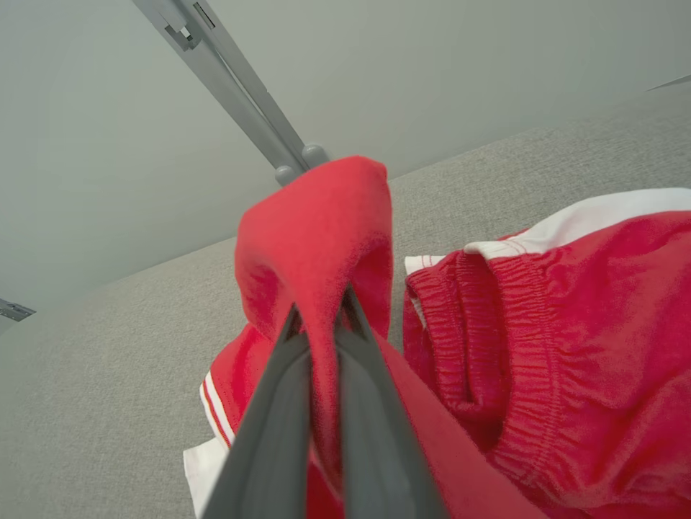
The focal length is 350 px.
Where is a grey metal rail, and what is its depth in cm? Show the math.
Position in the image: (227, 80)
Edge pixels: (212, 94), (250, 64)
Apparent span = √((250 - 212)² + (94 - 64)²) = 48 px
Real span ≈ 7.2 cm
Distance from the camera = focal length × real span / apparent span = 350 × 7.2 / 48 = 52.5 cm
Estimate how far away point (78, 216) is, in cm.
70.9
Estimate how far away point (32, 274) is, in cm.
85.0
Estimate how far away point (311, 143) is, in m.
0.595
